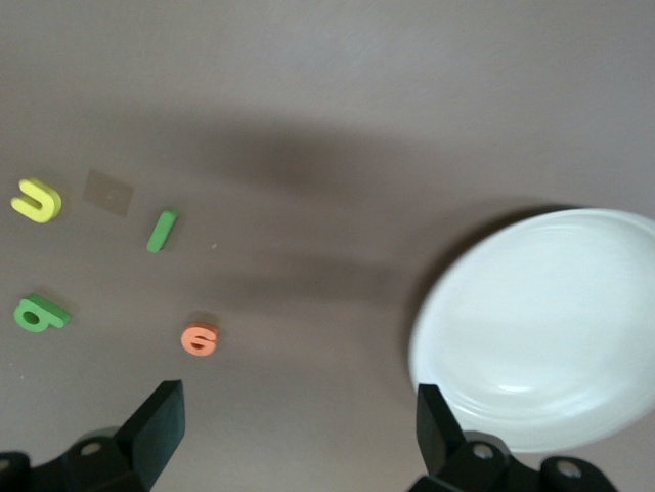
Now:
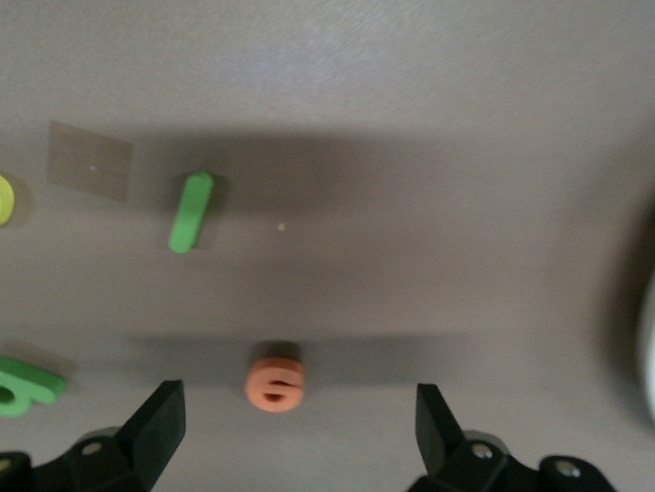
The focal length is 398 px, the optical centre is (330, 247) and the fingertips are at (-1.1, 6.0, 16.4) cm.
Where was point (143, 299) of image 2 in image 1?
[126, 275]
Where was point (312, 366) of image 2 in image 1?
[225, 330]
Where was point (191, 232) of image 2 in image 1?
[160, 241]
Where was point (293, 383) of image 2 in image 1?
[210, 339]
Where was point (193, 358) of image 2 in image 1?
[152, 313]
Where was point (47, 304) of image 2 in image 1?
[68, 268]
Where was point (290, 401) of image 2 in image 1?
[207, 350]
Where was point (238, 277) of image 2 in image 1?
[185, 271]
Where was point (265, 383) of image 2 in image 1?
[193, 336]
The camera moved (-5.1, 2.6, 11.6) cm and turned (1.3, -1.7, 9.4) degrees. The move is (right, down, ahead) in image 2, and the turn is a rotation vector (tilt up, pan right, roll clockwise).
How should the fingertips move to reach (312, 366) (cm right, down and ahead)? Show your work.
In image 1: (225, 330)
Lens distortion: small
Corrected for the turn = (225, 330) rotated by (-1.3, 1.7, -9.4) degrees = (253, 354)
Shift in x = 253 - 312 = -59 px
Pixels from centre = 253 - 330 = -77 px
Depth = (focal length * move right - pixels from centre * move ahead) / shift = (398 * (-5.1) - (-77) * 11.6) / (-59) = (-2029.8 - (-893.2)) / (-59) = -1136.6 / (-59) = 19.3 cm
Right of the camera = (x - centre x) * depth / focal length = (312 - 330) * 19.3 / 398 = -0.9 cm
Down from the camera = (y - centre y) * depth / focal length = (366 - 247) * 19.3 / 398 = 5.8 cm
From the fingertips = (right, down, depth) - fingertips = (-0.9, 5.8, 19.3) - (-1.1, 6.0, 16.4) = (0.2, -0.2, 2.9) cm
Would closing now pinch that exact spot? no
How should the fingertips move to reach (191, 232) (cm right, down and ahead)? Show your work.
In image 1: (160, 241)
Lens distortion: small
Corrected for the turn = (160, 241) rotated by (-1.3, 1.7, -9.4) degrees = (176, 277)
Shift in y = 277 - 232 = 45 px
Pixels from centre = 277 - 247 = 30 px
Depth = (focal length * move down - pixels from centre * move ahead) / shift = (398 * 2.6 - 30 * 11.6) / 45 = (1034.8 - 348) / 45 = 686.8 / 45 = 15.3 cm
Right of the camera = (x - centre x) * depth / focal length = (191 - 330) * 15.3 / 398 = -5.3 cm
Down from the camera = (y - centre y) * depth / focal length = (232 - 247) * 15.3 / 398 = -0.6 cm
From the fingertips = (right, down, depth) - fingertips = (-5.3, -0.6, 15.3) - (-1.1, 6.0, 16.4) = (-4.2, -6.6, -1.1) cm
Would closing now pinch that exact spot? no
